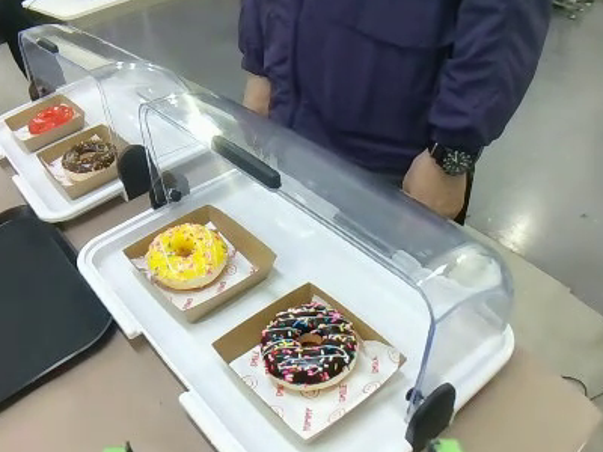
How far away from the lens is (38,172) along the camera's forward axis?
2.727ft

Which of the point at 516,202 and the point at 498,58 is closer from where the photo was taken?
the point at 498,58

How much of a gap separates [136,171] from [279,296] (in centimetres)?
30.0

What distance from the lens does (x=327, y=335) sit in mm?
506

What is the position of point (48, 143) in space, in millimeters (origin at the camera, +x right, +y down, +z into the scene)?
(-448, -156, 899)

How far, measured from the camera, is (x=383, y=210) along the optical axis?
42.8 cm

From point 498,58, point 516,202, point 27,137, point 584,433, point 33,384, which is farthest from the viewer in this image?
point 516,202

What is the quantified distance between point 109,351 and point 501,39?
0.583 m

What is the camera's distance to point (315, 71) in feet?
2.541

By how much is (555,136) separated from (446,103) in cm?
198.5

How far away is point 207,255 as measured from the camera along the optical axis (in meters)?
0.610

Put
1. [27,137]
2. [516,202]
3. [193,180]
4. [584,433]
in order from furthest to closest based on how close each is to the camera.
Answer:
1. [516,202]
2. [27,137]
3. [193,180]
4. [584,433]

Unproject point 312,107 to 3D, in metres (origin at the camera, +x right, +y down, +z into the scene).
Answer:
(0.019, -0.181, 0.822)

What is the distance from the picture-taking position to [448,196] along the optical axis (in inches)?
29.29

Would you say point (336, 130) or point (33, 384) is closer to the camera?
point (33, 384)

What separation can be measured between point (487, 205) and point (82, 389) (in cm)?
175.9

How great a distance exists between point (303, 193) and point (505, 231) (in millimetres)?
1607

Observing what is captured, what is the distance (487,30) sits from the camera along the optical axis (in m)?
0.608

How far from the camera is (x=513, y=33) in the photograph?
60.7 cm

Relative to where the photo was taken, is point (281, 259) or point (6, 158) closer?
point (281, 259)

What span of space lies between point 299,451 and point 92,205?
463 millimetres

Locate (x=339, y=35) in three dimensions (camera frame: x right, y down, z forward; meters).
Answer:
(0.055, -0.263, 0.720)

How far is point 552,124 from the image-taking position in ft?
8.033
